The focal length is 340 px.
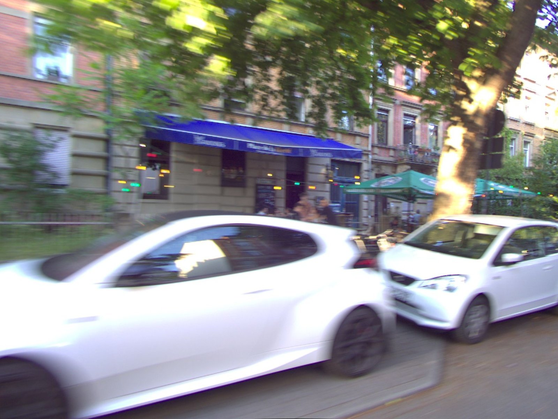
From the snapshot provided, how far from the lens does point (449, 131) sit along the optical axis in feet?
22.4

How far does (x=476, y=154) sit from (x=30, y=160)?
1140cm

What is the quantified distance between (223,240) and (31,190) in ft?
39.0

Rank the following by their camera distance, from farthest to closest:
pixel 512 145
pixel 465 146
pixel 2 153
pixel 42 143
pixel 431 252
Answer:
pixel 512 145, pixel 42 143, pixel 2 153, pixel 465 146, pixel 431 252

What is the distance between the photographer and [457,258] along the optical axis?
4.26 m

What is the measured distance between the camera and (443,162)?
6842mm

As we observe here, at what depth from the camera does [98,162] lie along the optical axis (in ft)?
41.7

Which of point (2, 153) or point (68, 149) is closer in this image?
point (2, 153)

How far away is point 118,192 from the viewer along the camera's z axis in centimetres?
1311

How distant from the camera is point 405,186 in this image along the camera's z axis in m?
11.5

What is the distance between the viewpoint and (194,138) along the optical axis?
38.4 ft

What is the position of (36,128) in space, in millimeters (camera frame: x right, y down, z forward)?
(-8128, -2606, 12075)

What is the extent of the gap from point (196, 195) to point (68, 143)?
4.63 metres

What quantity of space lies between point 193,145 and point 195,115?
998 cm

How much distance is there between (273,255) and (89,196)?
9313 mm

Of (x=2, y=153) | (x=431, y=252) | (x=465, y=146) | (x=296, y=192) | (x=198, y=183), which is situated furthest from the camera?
(x=296, y=192)

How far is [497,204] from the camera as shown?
20.6 metres

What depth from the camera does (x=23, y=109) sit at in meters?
11.8

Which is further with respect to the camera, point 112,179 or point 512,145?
point 512,145

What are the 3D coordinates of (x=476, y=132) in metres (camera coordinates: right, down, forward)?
(3.91, -1.45, 6.57)

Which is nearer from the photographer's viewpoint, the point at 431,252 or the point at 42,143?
the point at 431,252

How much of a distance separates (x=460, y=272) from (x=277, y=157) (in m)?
12.6

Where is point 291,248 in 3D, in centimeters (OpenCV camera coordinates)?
(12, 36, 330)
